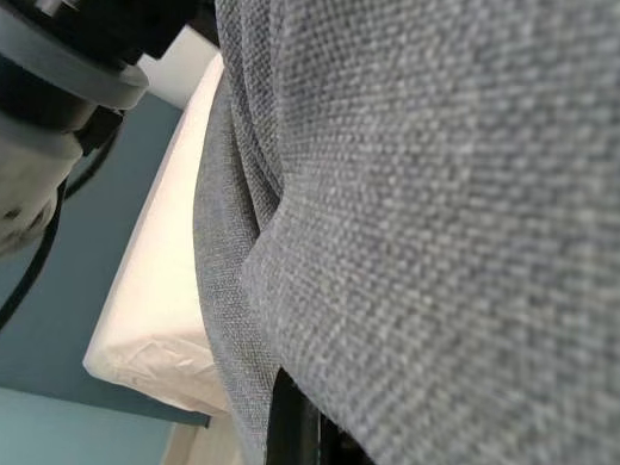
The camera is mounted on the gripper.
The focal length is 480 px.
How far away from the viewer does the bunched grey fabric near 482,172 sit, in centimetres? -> 5.9 cm
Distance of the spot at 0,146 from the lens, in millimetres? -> 141 mm
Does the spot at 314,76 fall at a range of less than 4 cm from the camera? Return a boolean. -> false
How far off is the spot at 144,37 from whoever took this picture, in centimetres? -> 14.0 cm
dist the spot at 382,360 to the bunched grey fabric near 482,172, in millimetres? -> 26 mm
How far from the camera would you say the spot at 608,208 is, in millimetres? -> 50 mm
